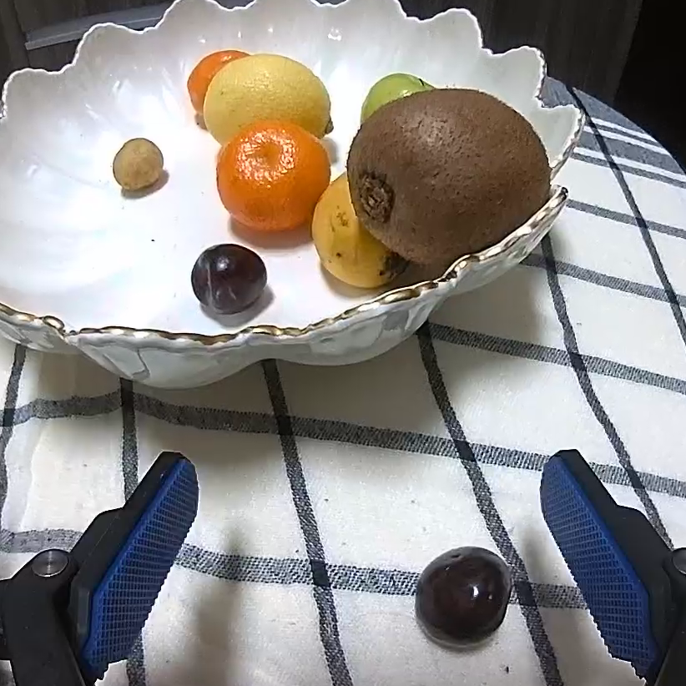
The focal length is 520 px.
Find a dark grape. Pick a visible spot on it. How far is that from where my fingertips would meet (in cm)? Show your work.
Where the fingertips would meet: pixel (372, 458), depth: about 12.9 cm
Dark grape: pixel (229, 279), depth: about 17.7 cm
Ahead = object depth - fingertip depth = 17.7 - 12.9 = 4.8 cm
Right of the fingertips: about -5.0 cm
Down from the fingertips: about -5.0 cm
Total distance = sqrt(ahead^2 + right^2 + down^2) = sqrt(4.8^2 + (-5.0)^2 + (-5.0)^2) = 8.5 cm
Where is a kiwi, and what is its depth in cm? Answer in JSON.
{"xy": [449, 176], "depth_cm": 13.4}
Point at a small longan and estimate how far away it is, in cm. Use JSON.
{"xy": [138, 163], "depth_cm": 22.7}
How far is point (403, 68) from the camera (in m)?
0.276
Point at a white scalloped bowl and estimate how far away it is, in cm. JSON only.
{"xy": [44, 209], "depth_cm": 21.6}
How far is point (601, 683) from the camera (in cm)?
11.5
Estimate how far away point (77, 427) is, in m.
0.166
